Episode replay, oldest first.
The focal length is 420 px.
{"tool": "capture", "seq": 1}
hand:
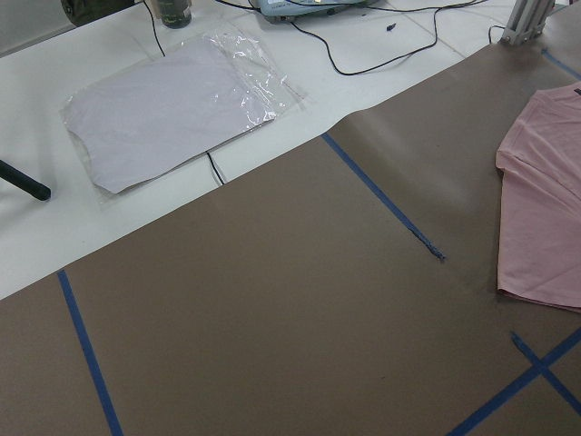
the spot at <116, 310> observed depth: 50.2 cm.
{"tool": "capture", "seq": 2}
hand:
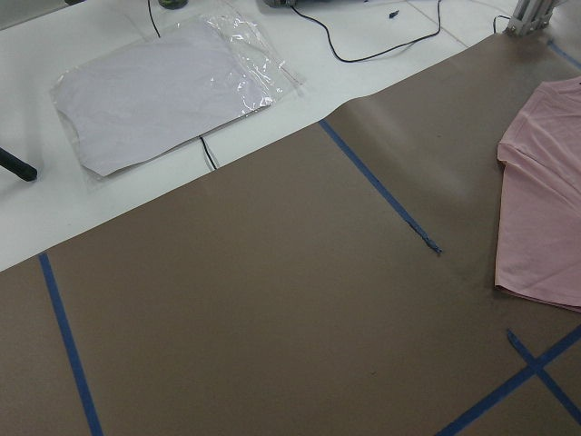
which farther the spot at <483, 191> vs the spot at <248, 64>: The spot at <248, 64>.
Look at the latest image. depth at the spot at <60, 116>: 77.5 cm.
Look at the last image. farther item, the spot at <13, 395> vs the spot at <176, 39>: The spot at <176, 39>.
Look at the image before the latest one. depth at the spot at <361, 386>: 44.0 cm.
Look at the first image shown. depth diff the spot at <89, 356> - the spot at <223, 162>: -27.2 cm.
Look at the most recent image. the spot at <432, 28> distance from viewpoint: 86.7 cm.
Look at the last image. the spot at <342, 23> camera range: 88.7 cm.
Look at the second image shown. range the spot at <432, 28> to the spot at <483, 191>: 49.0 cm.
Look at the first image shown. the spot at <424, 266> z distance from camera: 50.6 cm.
